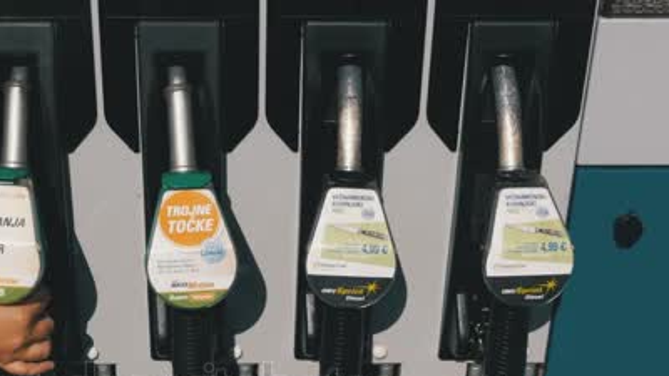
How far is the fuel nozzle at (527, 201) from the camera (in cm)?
94.2
